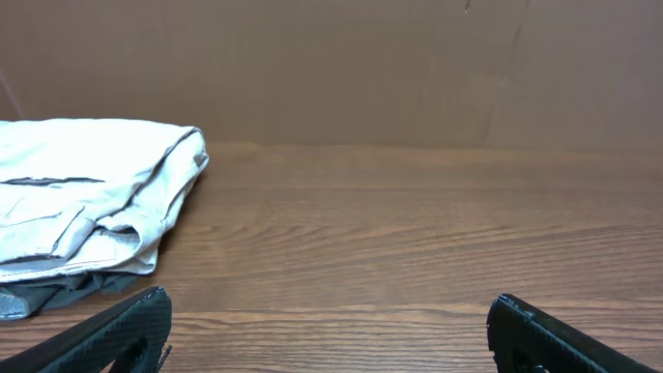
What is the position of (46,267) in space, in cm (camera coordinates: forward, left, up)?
(25.6, 22.1, -6.2)

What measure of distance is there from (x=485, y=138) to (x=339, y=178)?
0.33m

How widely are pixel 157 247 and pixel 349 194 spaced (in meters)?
0.24

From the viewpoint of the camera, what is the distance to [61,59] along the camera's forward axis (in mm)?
508

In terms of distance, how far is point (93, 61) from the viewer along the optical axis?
0.51 metres

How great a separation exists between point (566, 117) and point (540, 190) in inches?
8.97

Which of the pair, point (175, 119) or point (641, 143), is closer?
point (175, 119)

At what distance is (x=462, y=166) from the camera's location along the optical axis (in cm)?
56.6

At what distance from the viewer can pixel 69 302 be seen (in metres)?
0.28

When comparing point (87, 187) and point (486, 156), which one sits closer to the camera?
point (87, 187)

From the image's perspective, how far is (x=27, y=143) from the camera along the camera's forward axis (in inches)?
15.14

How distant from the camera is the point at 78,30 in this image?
489 mm

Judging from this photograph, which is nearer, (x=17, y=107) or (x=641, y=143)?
(x=17, y=107)

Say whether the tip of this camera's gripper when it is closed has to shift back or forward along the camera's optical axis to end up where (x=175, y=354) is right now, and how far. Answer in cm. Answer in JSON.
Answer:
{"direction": "forward", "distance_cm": 15.8}

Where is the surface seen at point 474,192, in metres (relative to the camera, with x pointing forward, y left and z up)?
(0.492, -0.208, -0.007)

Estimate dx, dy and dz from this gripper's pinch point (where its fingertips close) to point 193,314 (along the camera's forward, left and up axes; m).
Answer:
(0.189, 0.118, -0.074)

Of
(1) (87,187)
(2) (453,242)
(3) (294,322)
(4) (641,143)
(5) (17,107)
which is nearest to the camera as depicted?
(3) (294,322)

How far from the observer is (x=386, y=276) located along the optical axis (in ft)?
1.11

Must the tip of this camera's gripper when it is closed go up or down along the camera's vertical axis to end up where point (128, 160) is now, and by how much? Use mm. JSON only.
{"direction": "up", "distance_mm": 63}

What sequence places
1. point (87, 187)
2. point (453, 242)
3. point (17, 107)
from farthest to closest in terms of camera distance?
point (17, 107) > point (453, 242) > point (87, 187)

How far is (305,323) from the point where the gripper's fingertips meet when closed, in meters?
0.21

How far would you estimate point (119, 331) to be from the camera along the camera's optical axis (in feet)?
0.24

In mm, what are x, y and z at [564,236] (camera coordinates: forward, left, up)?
(412, -285, -61)

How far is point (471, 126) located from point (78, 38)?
662mm

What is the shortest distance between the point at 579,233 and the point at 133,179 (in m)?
0.53

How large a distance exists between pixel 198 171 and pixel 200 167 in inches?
0.71

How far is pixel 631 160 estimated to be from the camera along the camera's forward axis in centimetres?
63.5
